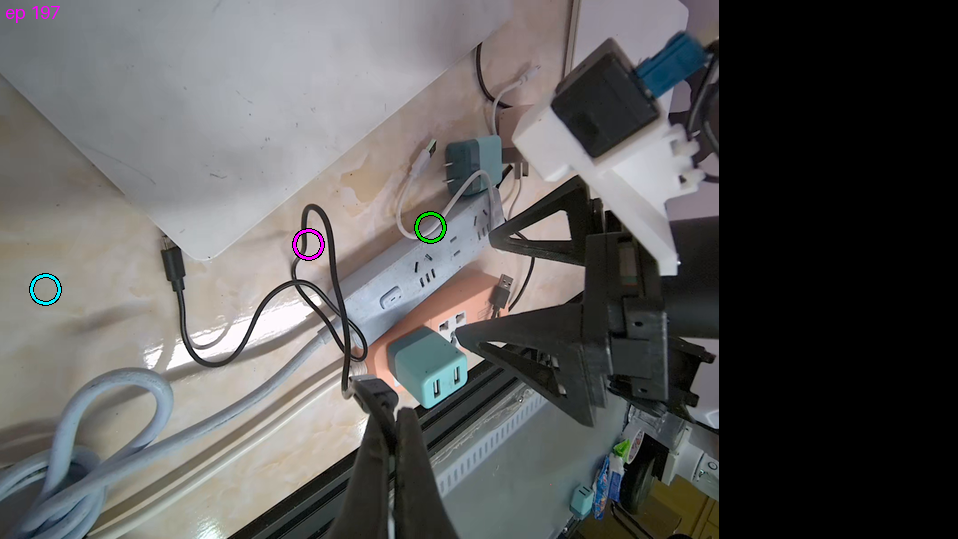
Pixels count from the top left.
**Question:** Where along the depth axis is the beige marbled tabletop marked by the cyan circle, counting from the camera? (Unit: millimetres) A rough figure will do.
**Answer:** 155 millimeters.

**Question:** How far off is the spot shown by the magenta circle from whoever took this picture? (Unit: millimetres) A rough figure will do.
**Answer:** 211 millimeters.

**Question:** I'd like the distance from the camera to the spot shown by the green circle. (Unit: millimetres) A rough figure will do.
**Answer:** 239 millimeters.

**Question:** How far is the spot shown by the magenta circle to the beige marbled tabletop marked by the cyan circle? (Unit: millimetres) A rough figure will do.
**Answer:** 128 millimeters.

